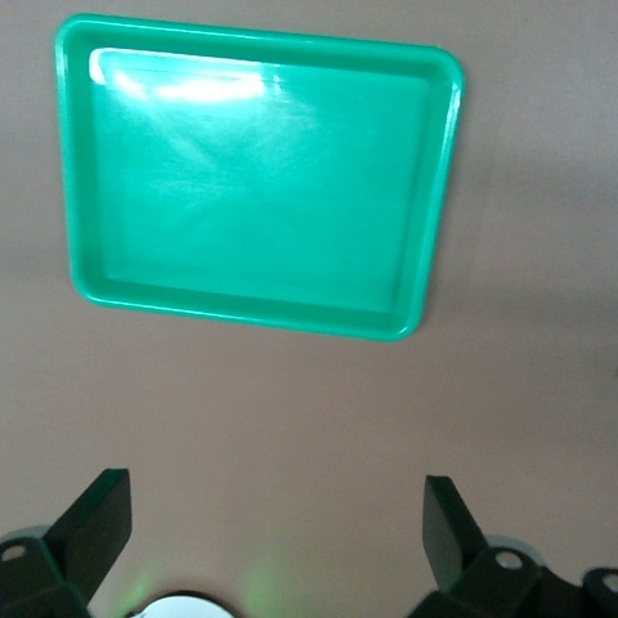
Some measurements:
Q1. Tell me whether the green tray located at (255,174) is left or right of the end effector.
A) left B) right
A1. A

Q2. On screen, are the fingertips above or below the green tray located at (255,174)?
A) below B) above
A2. A

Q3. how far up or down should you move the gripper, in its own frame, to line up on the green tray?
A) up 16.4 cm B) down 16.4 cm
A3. A

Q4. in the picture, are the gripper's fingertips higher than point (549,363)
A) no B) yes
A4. A

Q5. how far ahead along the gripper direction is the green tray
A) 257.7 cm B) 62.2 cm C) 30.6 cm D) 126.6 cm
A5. C

